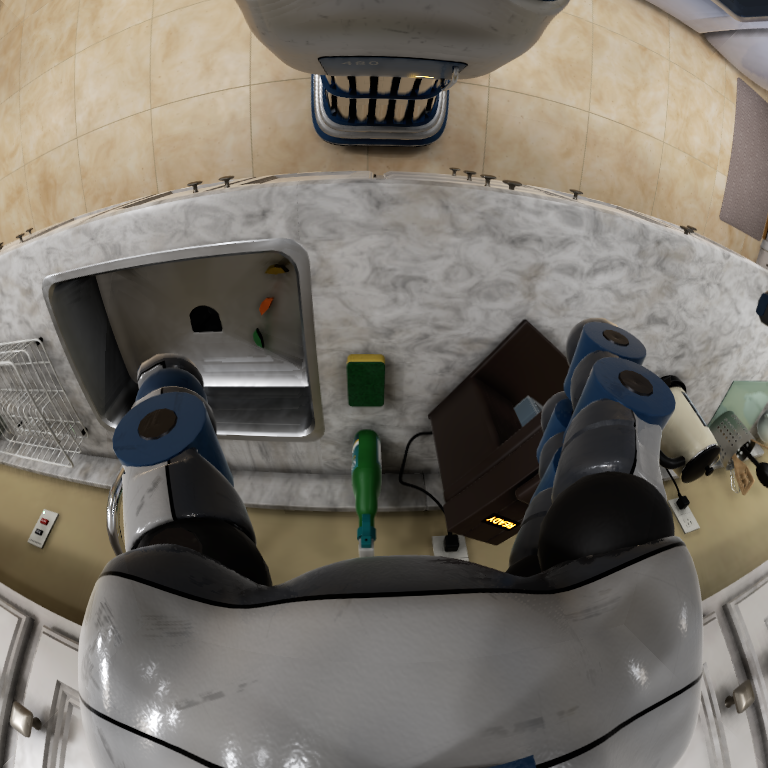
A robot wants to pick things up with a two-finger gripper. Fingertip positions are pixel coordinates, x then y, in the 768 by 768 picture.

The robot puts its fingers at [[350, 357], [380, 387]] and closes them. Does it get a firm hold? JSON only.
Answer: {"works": false, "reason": "too_narrow"}

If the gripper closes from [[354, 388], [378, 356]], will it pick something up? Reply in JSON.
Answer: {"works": false, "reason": "too_narrow"}

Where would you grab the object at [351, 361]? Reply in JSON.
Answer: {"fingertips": [[342, 377], [389, 377]]}

